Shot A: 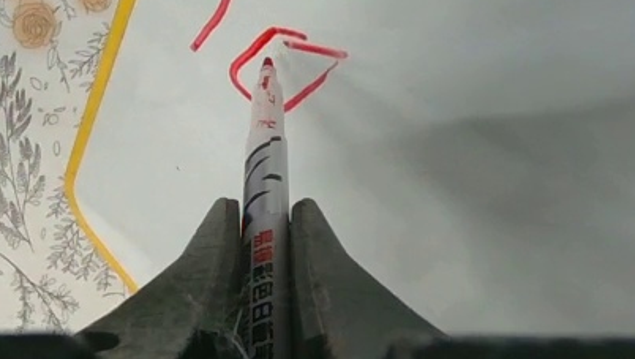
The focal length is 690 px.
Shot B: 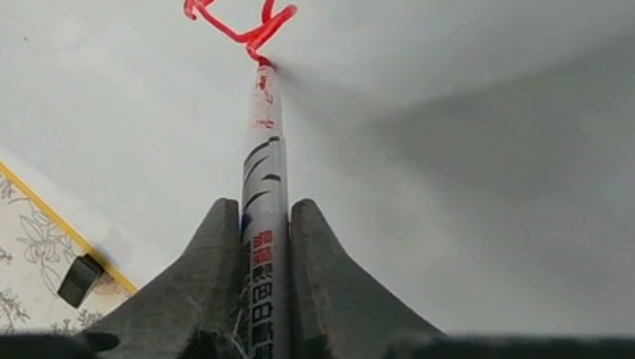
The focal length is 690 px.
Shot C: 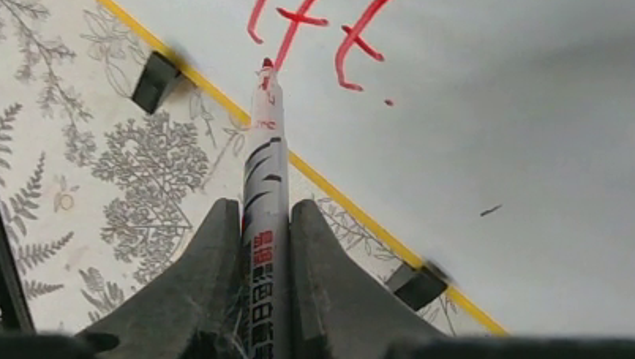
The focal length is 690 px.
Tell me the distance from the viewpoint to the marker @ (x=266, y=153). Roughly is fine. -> Approximately 15 cm.
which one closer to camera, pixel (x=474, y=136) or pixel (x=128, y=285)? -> Pixel (x=474, y=136) is nearer.
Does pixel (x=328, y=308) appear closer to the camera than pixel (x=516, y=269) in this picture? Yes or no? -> Yes
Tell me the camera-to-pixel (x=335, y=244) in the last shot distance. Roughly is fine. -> Estimated at 11 cm.
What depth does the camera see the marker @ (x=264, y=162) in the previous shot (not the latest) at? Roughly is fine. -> About 15 cm from the camera.
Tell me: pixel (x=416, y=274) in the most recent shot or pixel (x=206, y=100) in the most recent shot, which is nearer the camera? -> Pixel (x=416, y=274) in the most recent shot is closer to the camera.
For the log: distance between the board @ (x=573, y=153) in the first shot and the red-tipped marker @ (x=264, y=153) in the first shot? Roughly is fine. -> Around 7 cm.
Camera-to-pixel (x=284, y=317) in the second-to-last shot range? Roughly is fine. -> Around 8 cm.
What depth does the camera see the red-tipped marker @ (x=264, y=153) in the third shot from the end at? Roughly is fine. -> Close to 15 cm.
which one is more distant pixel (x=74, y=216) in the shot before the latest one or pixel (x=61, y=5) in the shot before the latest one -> It's pixel (x=74, y=216) in the shot before the latest one.
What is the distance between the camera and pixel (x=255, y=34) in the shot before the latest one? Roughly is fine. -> That's 19 cm.
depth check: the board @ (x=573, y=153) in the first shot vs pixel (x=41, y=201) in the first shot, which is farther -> It would be pixel (x=41, y=201) in the first shot.
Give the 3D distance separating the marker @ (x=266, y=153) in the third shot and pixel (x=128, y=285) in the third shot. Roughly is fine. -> 21 cm
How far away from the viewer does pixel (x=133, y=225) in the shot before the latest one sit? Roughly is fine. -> Estimated at 29 cm.
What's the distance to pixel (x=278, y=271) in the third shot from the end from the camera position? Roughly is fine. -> That's 10 cm.
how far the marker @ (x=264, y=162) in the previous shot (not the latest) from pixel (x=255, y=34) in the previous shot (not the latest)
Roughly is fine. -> About 5 cm, straight-line.
